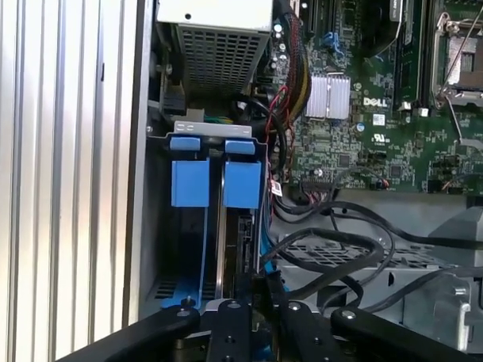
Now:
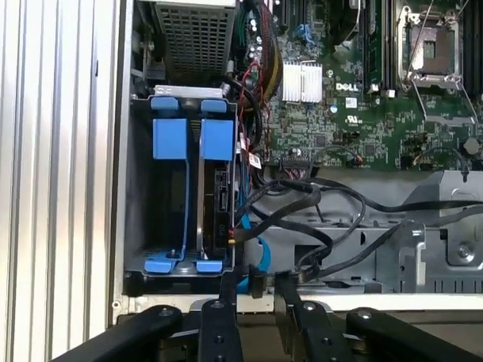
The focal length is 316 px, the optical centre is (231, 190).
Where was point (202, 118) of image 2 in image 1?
[226, 159]
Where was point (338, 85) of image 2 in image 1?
[366, 99]
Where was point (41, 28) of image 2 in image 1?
[42, 27]
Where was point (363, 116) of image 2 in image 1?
[391, 134]
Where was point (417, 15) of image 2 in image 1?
[457, 23]
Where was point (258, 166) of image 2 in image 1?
[279, 193]
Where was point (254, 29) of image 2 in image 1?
[278, 36]
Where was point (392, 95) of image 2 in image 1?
[425, 114]
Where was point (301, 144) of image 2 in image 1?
[323, 164]
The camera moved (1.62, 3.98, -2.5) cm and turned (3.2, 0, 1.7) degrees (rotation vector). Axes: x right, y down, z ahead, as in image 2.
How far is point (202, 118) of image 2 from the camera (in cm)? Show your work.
Same point in image 1: (226, 159)
Lens distortion: small
With the camera's turn undone = (226, 159) rotated by (-3.2, 0, -1.7) degrees = (225, 177)
Disparity in y = 177 − 118 = 59 px
Pixels from centre = 177 − 190 = -13 px
Depth = (focal length × move down − pixels from centre × move ahead) ÷ disparity = (316 × 3.98 − (-13) × (-2.5)) ÷ 59 = (1257.68 − 32.5) ÷ 59 = 1225.18 ÷ 59 = 20.8 cm
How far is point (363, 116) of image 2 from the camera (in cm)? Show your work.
Same point in image 1: (391, 134)
Lens distortion: small
With the camera's turn undone = (391, 134) rotated by (-3.2, 0, -1.7) degrees = (388, 147)
Disparity in y = 147 − 116 = 31 px
Pixels from centre = 147 − 190 = -43 px
Depth = (focal length × move down − pixels from centre × move ahead) ÷ disparity = (316 × 3.98 − (-43) × (-2.5)) ÷ 31 = (1257.68 − 107.5) ÷ 31 = 1150.18 ÷ 31 = 37.1 cm
